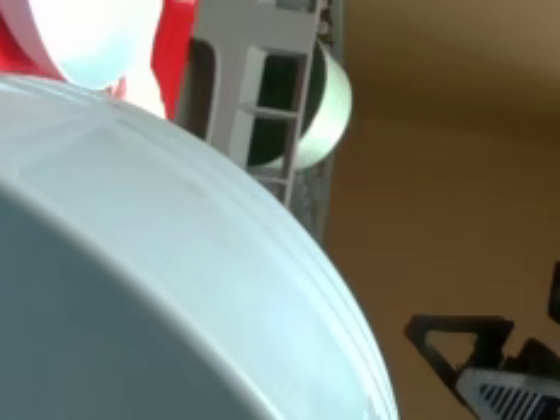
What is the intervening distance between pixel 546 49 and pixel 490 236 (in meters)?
0.39

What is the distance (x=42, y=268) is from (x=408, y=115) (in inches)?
42.42

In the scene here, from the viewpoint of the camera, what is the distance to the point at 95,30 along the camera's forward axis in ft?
1.38

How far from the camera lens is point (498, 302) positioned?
1.16 meters

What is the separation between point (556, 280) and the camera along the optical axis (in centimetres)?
50.6

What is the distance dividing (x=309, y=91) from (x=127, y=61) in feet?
0.65

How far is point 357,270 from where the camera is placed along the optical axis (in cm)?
118.6

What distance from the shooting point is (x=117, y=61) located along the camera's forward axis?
421 mm

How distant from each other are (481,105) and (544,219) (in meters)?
0.23

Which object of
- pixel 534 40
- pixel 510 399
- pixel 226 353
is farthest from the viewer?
pixel 534 40

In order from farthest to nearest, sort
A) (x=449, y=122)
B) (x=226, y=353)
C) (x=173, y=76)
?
(x=449, y=122)
(x=173, y=76)
(x=226, y=353)

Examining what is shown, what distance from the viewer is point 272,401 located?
0.202ft

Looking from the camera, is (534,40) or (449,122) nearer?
(534,40)

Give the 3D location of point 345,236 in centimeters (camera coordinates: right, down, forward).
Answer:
(10.2, 4.0, 119.5)

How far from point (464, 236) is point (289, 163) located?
0.66m

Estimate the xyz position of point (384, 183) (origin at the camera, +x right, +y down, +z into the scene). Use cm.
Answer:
(16.2, -4.1, 120.4)

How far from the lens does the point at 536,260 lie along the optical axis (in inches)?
45.98

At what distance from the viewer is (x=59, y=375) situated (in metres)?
0.12

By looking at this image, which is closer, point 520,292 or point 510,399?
point 510,399

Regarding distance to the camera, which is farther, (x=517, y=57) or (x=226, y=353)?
(x=517, y=57)

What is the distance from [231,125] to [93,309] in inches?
18.88

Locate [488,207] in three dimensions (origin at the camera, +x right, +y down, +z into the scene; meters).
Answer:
(0.323, -0.003, 1.187)

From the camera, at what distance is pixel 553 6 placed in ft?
2.54
